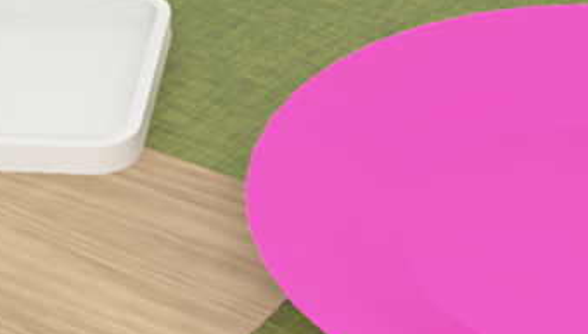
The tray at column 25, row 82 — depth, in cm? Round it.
74
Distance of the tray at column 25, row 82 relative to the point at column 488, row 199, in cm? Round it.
19
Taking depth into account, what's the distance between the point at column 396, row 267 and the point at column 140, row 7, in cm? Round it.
20
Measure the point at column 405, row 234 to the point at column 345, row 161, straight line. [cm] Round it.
4
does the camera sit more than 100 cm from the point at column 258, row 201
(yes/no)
No.
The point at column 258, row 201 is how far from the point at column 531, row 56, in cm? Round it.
15
